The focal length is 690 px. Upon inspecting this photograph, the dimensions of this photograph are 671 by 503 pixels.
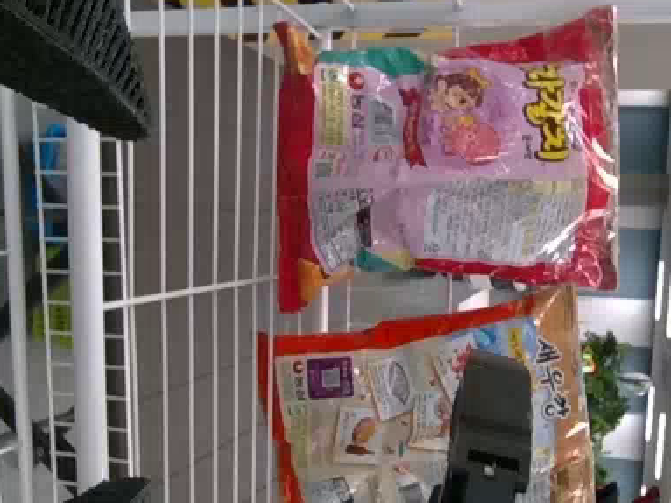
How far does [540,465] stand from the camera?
425 mm

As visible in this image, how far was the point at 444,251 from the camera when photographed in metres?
0.42

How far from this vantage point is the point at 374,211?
1.382ft

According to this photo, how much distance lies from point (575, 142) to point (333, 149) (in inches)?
5.74

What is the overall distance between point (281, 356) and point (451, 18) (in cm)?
24.9

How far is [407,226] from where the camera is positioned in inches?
16.60

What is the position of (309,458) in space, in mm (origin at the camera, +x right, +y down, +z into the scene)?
(-17, 133, 439)

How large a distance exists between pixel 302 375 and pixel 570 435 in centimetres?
17.7

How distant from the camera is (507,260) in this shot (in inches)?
16.69

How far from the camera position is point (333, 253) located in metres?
0.43

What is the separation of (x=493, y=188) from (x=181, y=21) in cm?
27.9

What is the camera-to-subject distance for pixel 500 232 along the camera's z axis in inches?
16.32

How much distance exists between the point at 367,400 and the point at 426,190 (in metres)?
0.14

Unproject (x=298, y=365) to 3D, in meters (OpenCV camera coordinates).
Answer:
(-0.023, 0.074, 0.444)

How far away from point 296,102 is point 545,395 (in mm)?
235

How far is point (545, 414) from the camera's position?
416mm

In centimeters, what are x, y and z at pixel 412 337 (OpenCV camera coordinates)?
(5.0, 5.6, 44.3)

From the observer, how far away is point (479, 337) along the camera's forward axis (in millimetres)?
427
